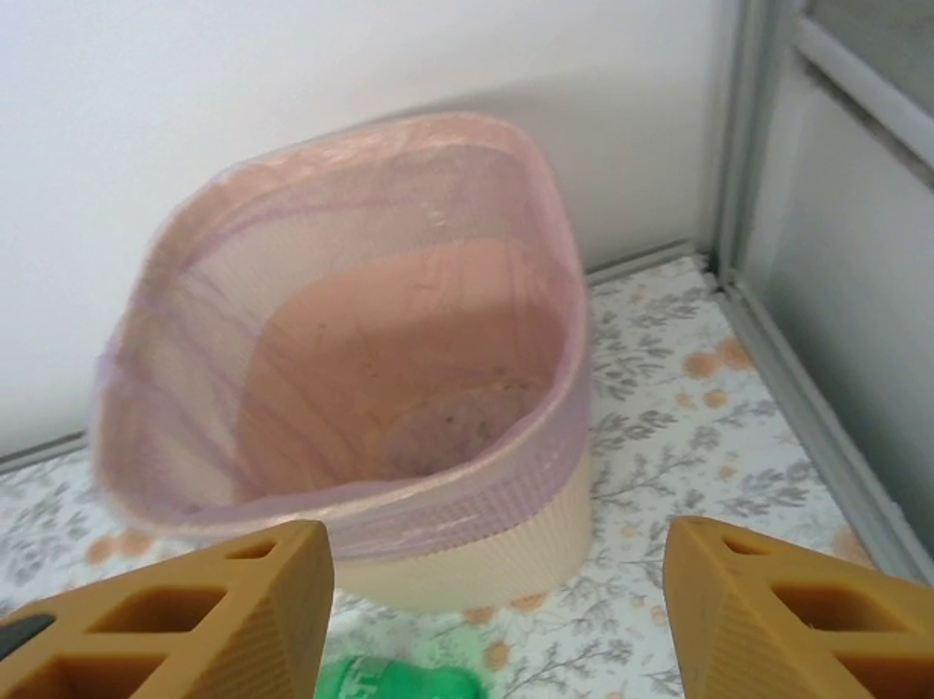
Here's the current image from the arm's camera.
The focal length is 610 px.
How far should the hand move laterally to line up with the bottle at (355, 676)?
left by 3.9 inches
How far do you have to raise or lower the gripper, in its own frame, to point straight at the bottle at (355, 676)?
down by 13.3 inches
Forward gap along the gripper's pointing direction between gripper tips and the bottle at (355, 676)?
8.0 inches
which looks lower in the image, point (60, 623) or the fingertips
point (60, 623)
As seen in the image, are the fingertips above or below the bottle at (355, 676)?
above
